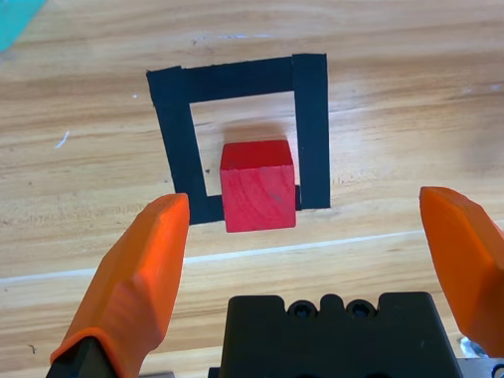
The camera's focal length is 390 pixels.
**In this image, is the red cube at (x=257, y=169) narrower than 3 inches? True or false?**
True.

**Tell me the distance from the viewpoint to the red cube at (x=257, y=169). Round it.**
0.21 meters.

